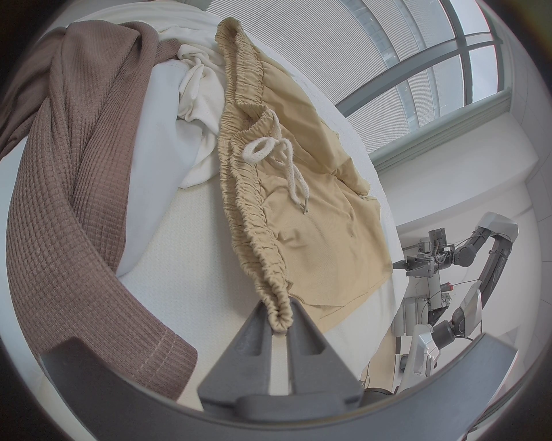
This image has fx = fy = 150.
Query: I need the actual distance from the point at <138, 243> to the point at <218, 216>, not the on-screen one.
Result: 6.0 cm
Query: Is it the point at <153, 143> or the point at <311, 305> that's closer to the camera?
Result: the point at <153, 143>
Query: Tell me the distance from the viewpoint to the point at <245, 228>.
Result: 9.0 cm
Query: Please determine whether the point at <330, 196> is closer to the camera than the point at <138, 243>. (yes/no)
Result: no
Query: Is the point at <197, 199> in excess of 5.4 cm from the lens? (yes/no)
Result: yes
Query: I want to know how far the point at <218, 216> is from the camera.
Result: 11.2 cm
